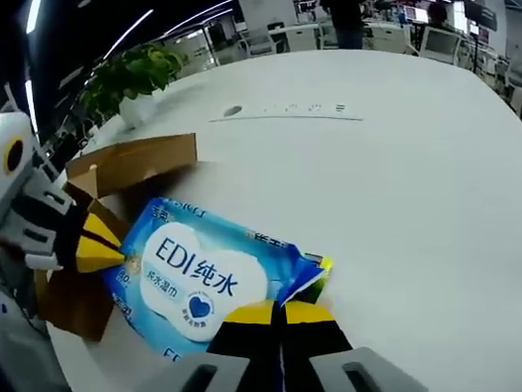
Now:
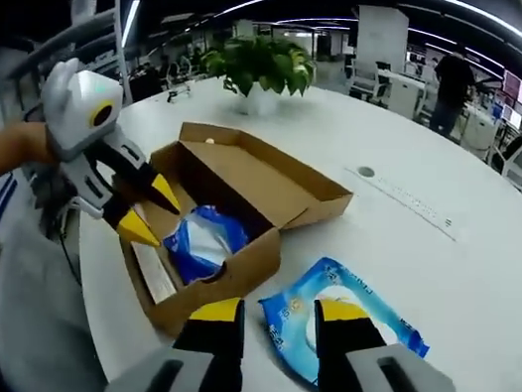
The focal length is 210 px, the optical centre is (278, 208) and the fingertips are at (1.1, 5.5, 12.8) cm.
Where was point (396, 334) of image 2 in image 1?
[258, 260]
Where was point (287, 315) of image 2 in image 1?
[127, 278]
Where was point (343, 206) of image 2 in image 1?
[193, 151]
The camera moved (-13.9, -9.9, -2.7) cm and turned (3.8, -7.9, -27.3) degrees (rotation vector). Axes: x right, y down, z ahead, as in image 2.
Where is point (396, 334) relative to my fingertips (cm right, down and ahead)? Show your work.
Match in image 1: (258, 260)
Lens distortion: too large to triangulate
Depth ≈ 16.4 cm
Right of the camera ≈ 12.3 cm
Down from the camera ≈ 13.2 cm
Offset = (right, down, depth) − fingertips = (12.3, 13.2, 16.4) − (1.1, 5.5, 12.8) = (11.2, 7.7, 3.6) cm
Between the fingers? no
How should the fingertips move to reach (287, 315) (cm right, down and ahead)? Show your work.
Match in image 1: (127, 278)
Lens distortion: too large to triangulate
Depth ≈ 19.1 cm
Right of the camera ≈ 0.9 cm
Down from the camera ≈ 10.7 cm
Offset = (right, down, depth) − fingertips = (0.9, 10.7, 19.1) − (1.1, 5.5, 12.8) = (-0.2, 5.2, 6.3) cm
Between the fingers? no
